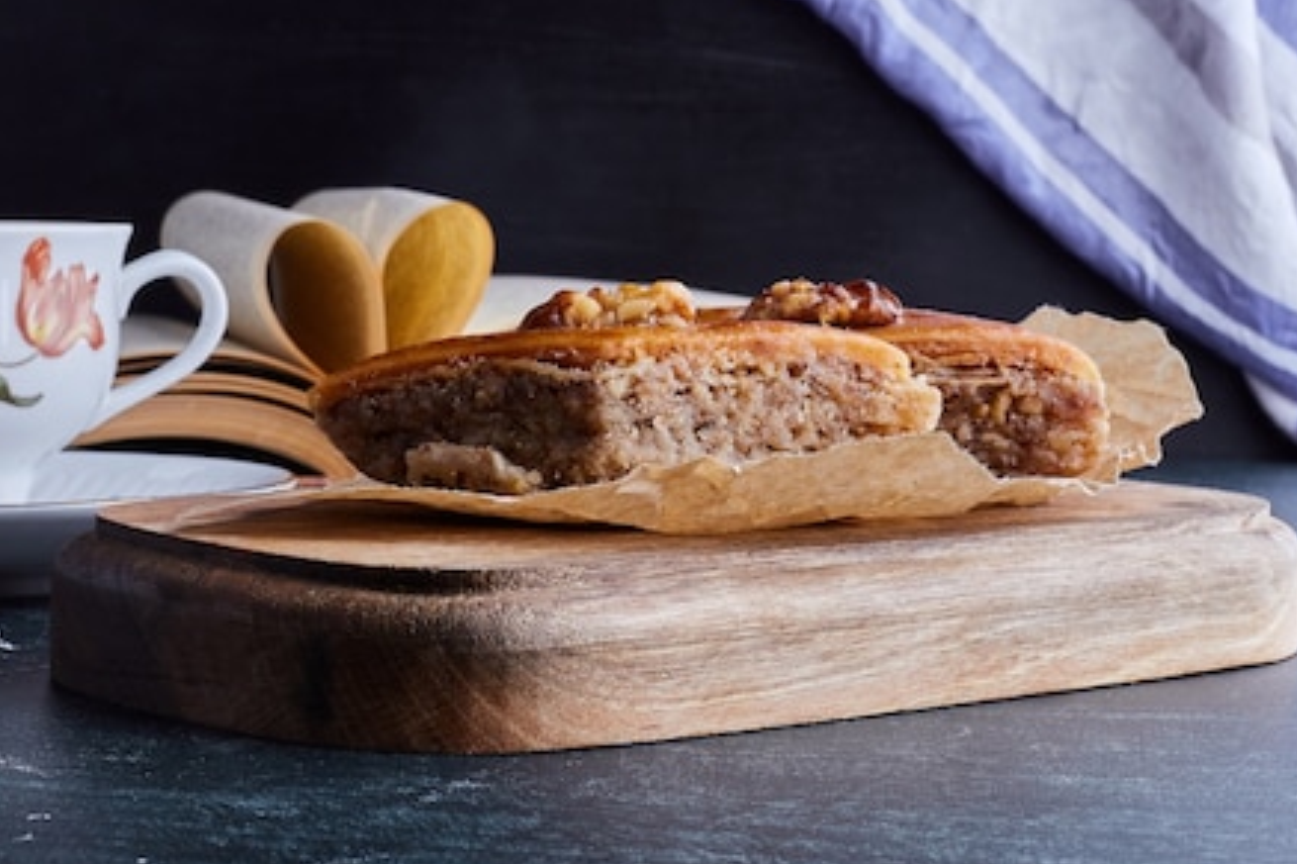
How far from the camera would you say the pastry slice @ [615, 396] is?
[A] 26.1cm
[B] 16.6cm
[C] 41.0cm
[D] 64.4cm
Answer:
[D] 64.4cm
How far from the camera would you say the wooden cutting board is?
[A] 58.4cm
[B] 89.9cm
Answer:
[A] 58.4cm
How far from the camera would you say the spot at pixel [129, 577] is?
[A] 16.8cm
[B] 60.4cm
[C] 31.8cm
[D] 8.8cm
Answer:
[B] 60.4cm
